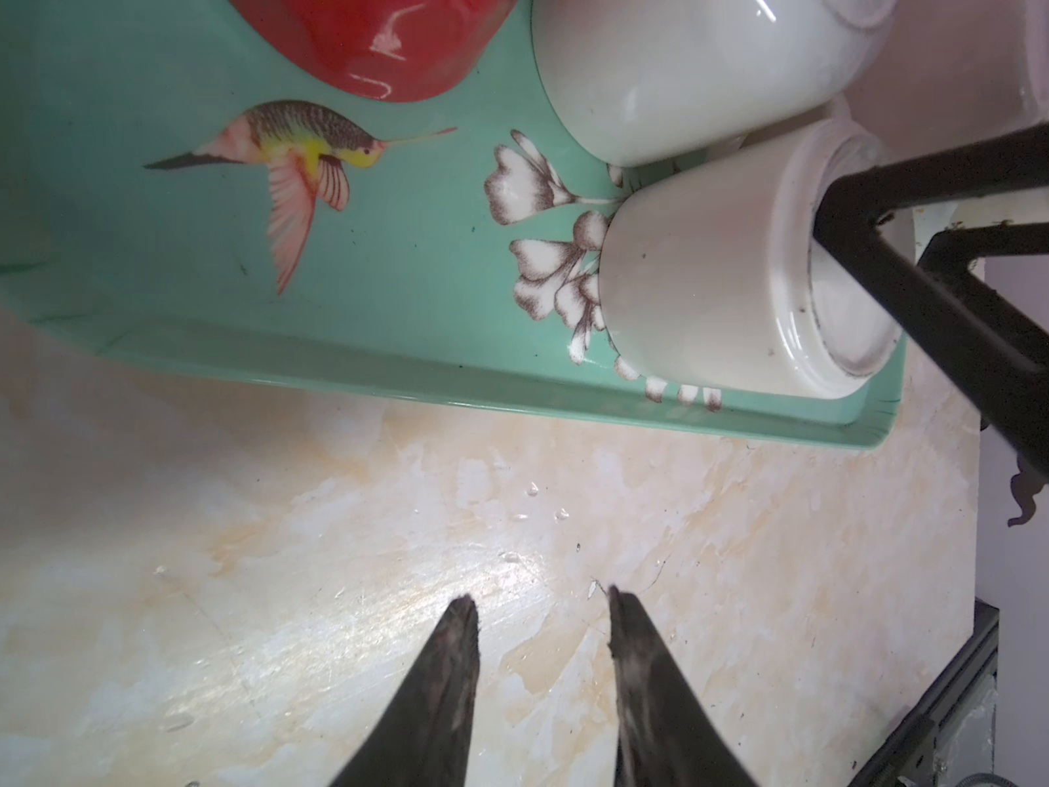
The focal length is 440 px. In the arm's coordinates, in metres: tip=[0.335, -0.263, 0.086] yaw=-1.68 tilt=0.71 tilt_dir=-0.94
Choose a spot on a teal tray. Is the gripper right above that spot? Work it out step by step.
Teal tray: at (54, 94)
Going straight down, the gripper lands at: (429, 528)
Error right in the picture ≈ -0.091 m
Error up in the picture ≈ 0.112 m
Picture right, in the arm's axes = (cos(yaw), sin(yaw)) = (cos(-1.68), sin(-1.68)) = (-0.109, -0.994)
Picture up, in the arm's axes = (-sin(yaw), cos(yaw)) = (0.994, -0.109)
Move = error right * picture right + error up * picture up = -0.091 * (-0.109, -0.994) + 0.112 * (0.994, -0.109) = (0.121, 0.078) m
New position = tip + move = (0.335, -0.263) + (0.121, 0.078) = (0.456, -0.185) m
Length of the move = sqrt(0.121^2 + 0.078^2) = 0.144 m
Lined up (within 0.02 m)? 0.144 >= 0.02, so no
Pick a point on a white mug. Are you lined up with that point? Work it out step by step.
White mug: at (661, 75)
Going straight down, the gripper lands at: (429, 528)
Error right in the picture ≈ 0.052 m
Error up in the picture ≈ 0.135 m
Picture right, in the arm's axes = (cos(yaw), sin(yaw)) = (cos(-1.68), sin(-1.68)) = (-0.109, -0.994)
Picture up, in the arm's axes = (-sin(yaw), cos(yaw)) = (0.994, -0.109)
Move = error right * picture right + error up * picture up = 0.052 * (-0.109, -0.994) + 0.135 * (0.994, -0.109) = (0.129, -0.066) m
New position = tip + move = (0.335, -0.263) + (0.129, -0.066) = (0.464, -0.329) m
Length of the move = sqrt(0.129^2 + (-0.066)^2) = 0.145 m
Lined up (within 0.02 m)? 0.145 >= 0.02, so no
